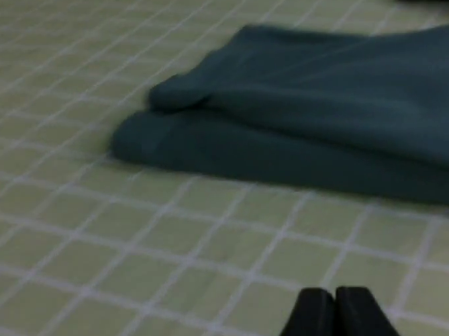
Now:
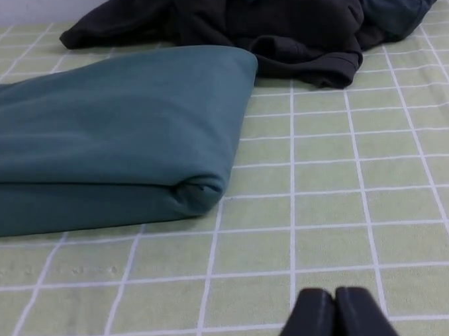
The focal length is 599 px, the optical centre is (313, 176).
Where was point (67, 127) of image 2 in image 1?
[396, 99]
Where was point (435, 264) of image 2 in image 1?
out of view
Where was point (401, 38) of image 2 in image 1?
out of view
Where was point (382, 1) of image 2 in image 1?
out of view
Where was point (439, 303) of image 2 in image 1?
out of view
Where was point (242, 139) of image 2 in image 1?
out of view
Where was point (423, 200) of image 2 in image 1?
out of view
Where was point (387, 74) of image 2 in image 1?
out of view
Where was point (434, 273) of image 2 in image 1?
out of view
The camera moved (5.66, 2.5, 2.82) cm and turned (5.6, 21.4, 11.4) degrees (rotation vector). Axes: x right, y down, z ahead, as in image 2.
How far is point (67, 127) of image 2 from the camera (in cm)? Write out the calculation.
Same point in image 1: (396, 99)
Lens distortion: small
With the camera's turn undone = (396, 99) rotated by (-5.6, -21.4, -11.4) degrees = (159, 165)
Shift in x = 159 - 67 = 92 px
Pixels from centre = 159 - 313 = -154 px
Depth = (focal length * move right - pixels from centre * move ahead) / shift = (599 * 5.66 - (-154) * 2.82) / 92 = (3390.34 - (-434.28)) / 92 = 3824.62 / 92 = 41.6 cm
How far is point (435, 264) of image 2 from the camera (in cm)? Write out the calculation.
Same point in image 1: out of view, so can't triangulate
Depth by eye ~ 34.4 cm
